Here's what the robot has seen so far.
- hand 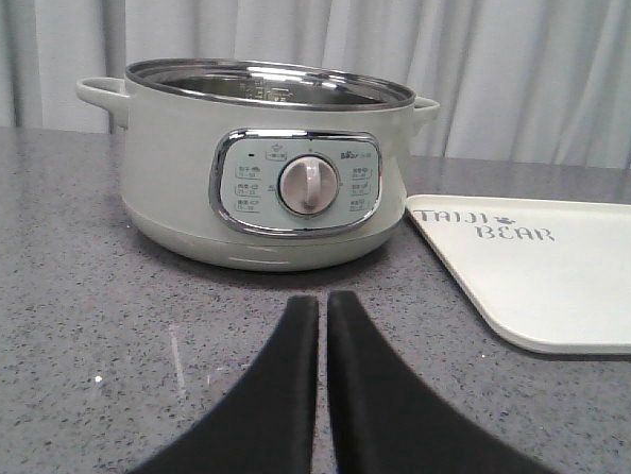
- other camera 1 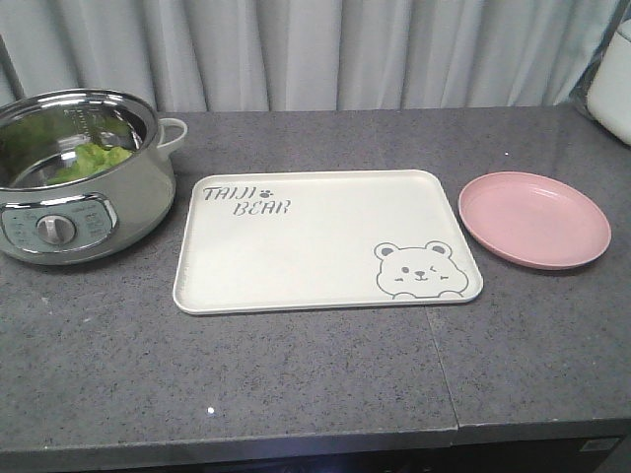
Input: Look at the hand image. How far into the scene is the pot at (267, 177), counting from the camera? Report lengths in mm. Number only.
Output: 345
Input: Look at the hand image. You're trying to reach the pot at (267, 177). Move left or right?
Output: left
